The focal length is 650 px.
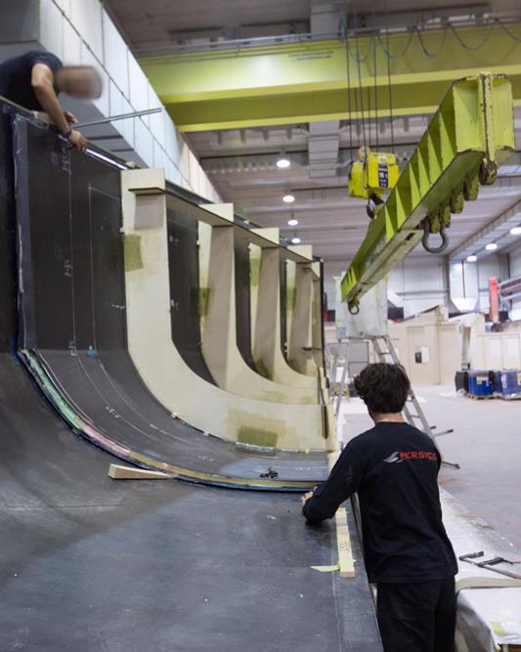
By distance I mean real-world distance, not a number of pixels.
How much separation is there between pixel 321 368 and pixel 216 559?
591 cm

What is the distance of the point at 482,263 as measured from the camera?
942 inches

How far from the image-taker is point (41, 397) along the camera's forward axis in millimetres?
2787

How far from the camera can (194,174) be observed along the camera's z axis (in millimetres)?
9833

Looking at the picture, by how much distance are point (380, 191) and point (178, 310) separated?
1.96m

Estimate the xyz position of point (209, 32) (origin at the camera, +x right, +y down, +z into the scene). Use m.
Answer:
(-0.63, -3.61, 7.72)

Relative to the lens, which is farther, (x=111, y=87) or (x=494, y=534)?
(x=111, y=87)

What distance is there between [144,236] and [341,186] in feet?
35.9

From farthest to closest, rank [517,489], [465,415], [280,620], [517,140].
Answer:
[517,140]
[465,415]
[517,489]
[280,620]

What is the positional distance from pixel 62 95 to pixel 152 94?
241 cm

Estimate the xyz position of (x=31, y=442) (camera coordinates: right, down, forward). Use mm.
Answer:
(-869, 439, 2514)

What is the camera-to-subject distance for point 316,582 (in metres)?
1.79

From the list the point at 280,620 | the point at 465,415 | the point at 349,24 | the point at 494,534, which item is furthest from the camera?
the point at 465,415

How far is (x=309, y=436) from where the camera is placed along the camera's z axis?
4.08 metres

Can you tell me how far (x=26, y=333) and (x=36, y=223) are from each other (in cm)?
54

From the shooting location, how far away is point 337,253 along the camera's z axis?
72.3ft

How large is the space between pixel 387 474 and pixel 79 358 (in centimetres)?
189

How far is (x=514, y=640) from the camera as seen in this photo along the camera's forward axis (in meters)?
2.13

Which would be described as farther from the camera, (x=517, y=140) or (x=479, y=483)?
(x=517, y=140)

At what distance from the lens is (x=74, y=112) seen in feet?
16.7

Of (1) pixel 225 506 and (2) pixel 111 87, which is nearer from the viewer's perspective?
(1) pixel 225 506

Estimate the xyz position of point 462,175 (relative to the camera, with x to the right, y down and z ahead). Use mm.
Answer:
(858, -638, 2711)

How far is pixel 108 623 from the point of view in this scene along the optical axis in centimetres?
155
